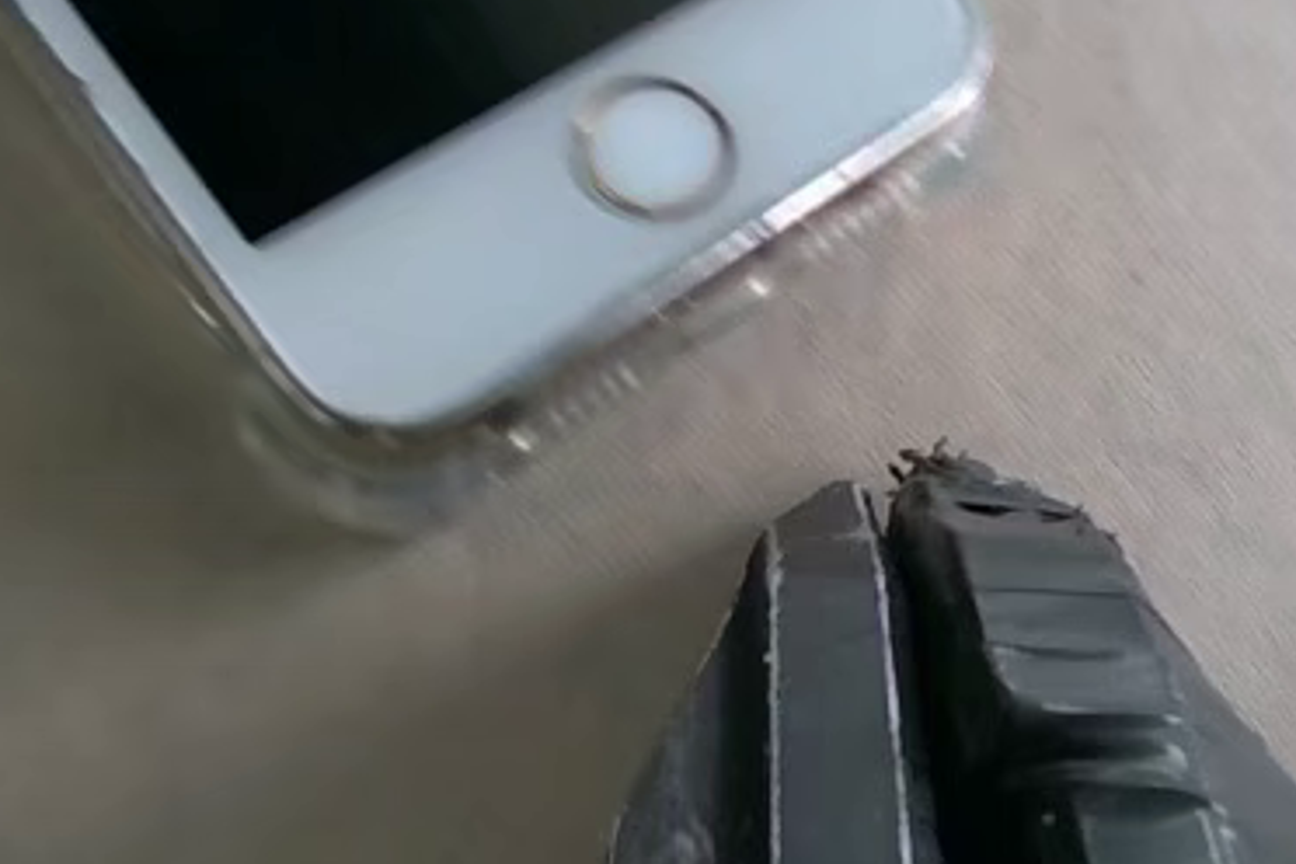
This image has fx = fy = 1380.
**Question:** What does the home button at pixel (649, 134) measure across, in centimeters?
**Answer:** About 1.1 cm.

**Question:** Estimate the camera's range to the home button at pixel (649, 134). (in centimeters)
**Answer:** About 9.5 cm.

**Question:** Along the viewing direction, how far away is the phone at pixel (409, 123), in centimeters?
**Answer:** About 9.2 cm.

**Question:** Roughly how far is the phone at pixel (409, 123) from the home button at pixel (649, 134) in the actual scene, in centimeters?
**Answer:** About 1.6 cm.

